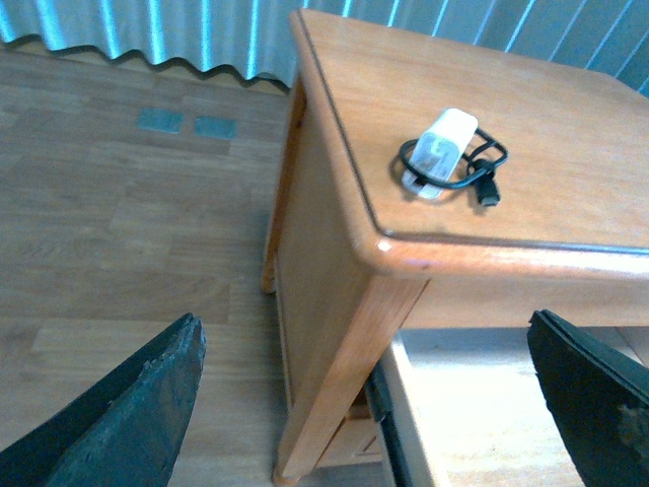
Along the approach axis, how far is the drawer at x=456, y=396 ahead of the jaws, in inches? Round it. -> About 7 in.
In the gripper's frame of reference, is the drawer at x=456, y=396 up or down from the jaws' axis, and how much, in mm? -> Down: 249 mm.
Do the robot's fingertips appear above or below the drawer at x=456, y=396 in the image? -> Above.
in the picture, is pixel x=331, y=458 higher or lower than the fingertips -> Lower.
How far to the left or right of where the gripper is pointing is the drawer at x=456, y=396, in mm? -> Right: 118 mm.
